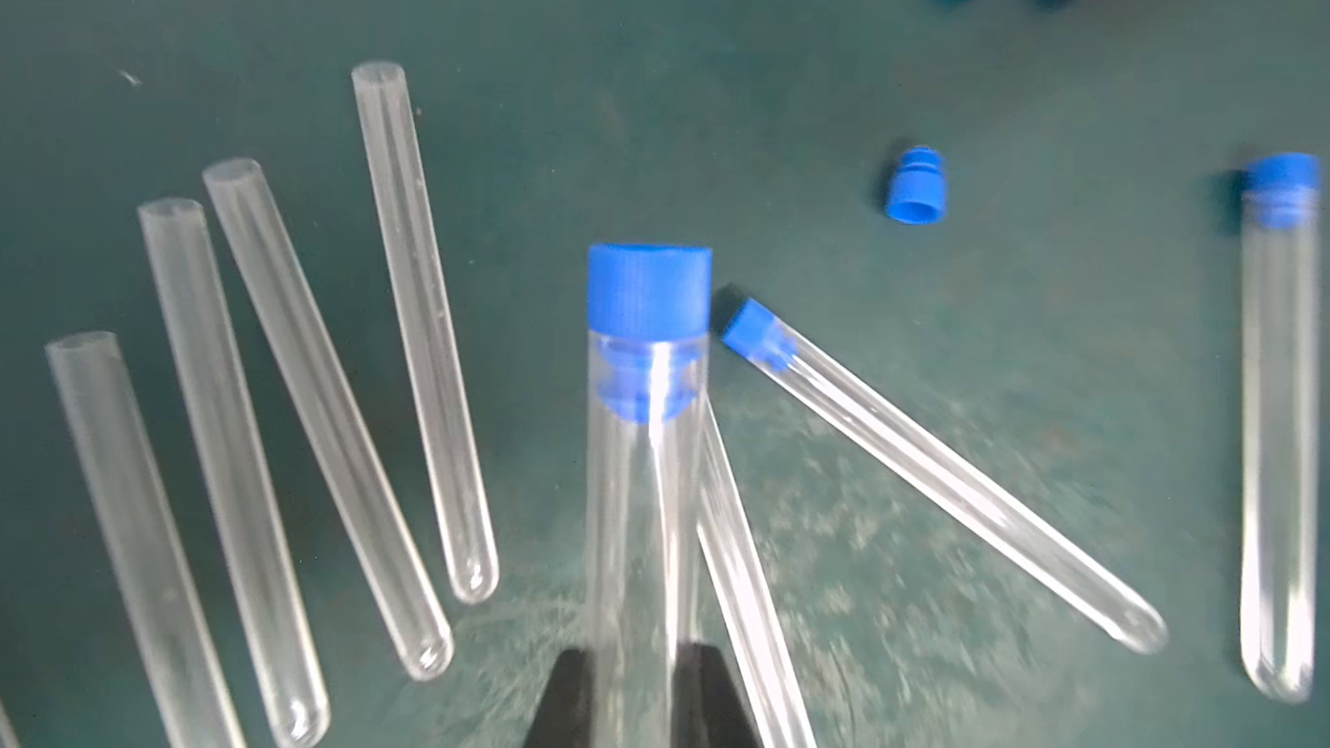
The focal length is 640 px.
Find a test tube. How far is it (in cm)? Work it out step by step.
Pixel: (781, 353)
Edge pixels: (734, 317), (1165, 644)
Size in pixels = sqrt((1165 - 734)**2 + (644 - 317)**2) = 541 px
True size ~ 17.0 cm
Depth = focal length * true size / size in pixels = 640 * 17.0 / 541 = 20.1 cm
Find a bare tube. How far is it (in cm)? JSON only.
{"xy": [182, 257], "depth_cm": 18.8}
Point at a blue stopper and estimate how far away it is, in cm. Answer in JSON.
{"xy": [915, 193], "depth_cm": 19.8}
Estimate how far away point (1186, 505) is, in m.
0.21
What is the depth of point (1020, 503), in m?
0.20
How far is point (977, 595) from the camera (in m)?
0.20
